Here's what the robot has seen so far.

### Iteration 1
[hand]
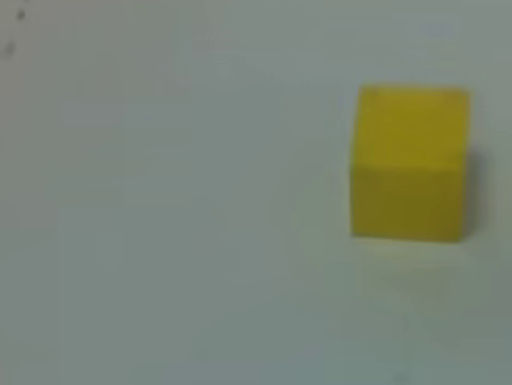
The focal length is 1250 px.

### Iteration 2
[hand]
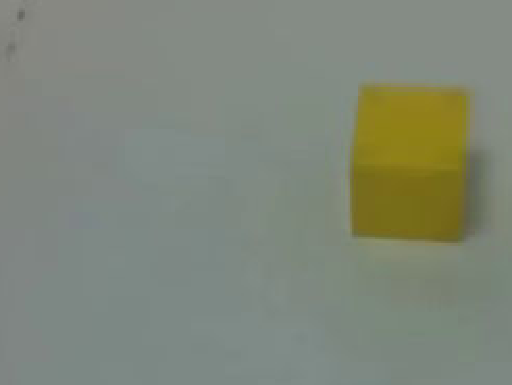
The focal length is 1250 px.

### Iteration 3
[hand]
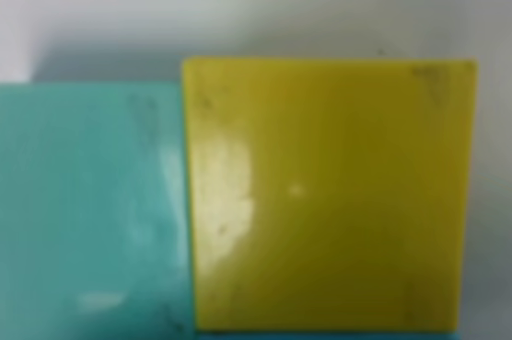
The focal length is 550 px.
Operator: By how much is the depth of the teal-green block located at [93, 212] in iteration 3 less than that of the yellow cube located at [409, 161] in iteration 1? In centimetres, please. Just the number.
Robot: 34.5
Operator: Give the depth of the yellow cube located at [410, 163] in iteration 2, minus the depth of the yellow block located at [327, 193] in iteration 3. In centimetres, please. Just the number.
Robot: 35.0
